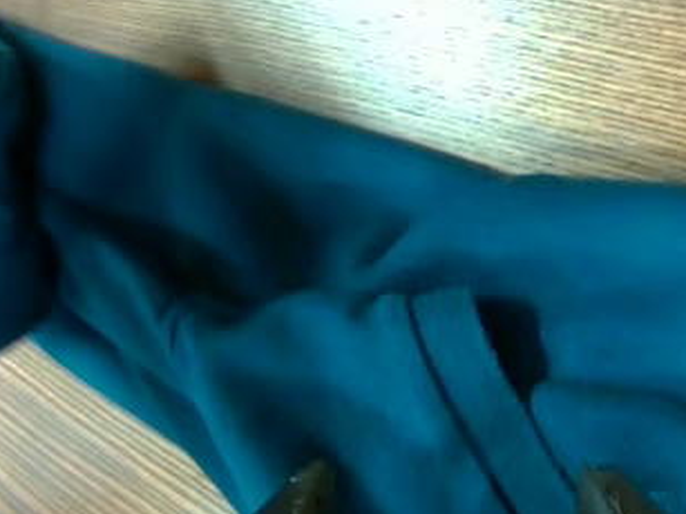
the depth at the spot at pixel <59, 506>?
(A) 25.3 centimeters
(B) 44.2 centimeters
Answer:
(B)
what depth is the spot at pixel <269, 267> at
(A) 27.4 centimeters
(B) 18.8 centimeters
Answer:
(A)
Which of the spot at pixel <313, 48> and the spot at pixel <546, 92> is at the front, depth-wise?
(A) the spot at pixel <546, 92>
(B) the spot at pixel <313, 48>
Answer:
(A)
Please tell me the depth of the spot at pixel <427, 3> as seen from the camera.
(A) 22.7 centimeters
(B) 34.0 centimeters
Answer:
(A)
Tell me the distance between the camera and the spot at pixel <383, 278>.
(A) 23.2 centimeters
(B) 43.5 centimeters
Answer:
(A)
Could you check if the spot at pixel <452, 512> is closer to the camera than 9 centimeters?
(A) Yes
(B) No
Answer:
(B)
